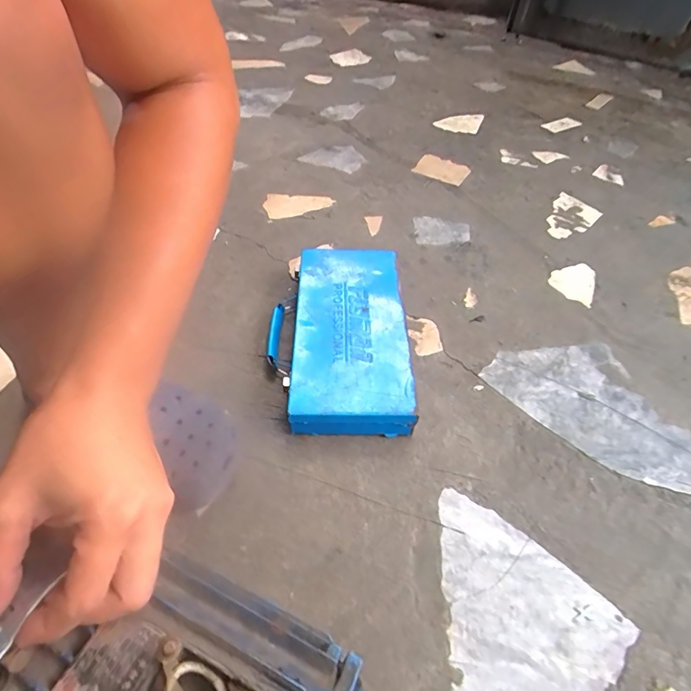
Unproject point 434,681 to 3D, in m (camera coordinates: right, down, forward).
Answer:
(0.077, 0.291, 0.370)

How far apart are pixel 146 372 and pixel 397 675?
0.332 meters

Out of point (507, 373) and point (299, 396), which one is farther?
point (507, 373)

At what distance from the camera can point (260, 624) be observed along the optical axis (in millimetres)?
273

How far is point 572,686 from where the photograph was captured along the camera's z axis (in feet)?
1.221

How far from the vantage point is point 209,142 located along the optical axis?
29.3 centimetres

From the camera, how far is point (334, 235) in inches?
30.52

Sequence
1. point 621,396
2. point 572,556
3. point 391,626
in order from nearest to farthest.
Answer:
point 391,626
point 572,556
point 621,396

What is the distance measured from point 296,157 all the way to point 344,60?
753 millimetres

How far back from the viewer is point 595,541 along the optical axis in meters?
0.452

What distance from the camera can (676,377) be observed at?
602 millimetres

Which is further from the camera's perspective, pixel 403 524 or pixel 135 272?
pixel 403 524

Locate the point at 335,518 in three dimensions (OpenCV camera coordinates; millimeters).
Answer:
(-11, 184, 452)

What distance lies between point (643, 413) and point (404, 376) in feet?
1.073

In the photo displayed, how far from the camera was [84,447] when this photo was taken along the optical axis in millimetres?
231

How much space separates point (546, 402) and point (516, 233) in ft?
1.284

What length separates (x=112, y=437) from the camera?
243 millimetres

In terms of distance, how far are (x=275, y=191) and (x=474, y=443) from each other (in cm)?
63.9

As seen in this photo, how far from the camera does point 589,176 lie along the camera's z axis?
98.2cm

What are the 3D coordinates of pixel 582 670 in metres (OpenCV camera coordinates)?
(0.211, 0.290, 0.380)

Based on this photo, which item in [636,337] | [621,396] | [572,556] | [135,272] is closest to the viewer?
[135,272]

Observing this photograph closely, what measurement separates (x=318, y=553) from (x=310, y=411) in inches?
5.72

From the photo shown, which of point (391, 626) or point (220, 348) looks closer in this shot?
point (391, 626)
